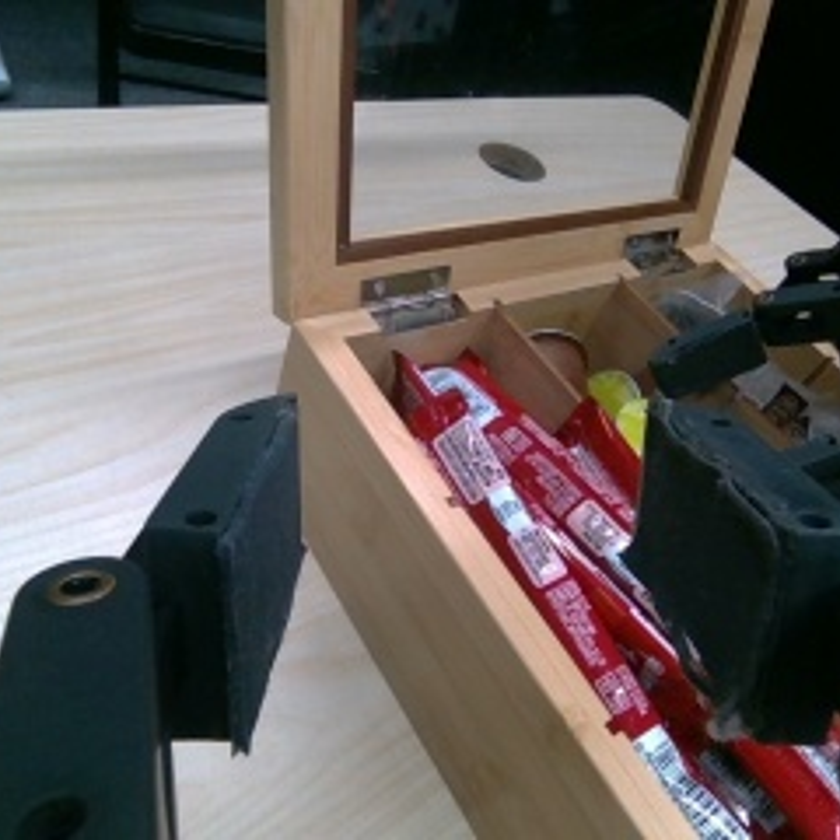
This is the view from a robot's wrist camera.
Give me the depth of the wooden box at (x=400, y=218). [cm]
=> 26.4 centimetres.
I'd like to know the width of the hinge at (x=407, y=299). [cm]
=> 2.0 centimetres.
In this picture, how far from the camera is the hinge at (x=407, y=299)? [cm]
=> 26.9 centimetres.
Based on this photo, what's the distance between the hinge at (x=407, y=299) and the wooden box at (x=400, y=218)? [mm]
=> 28 millimetres.
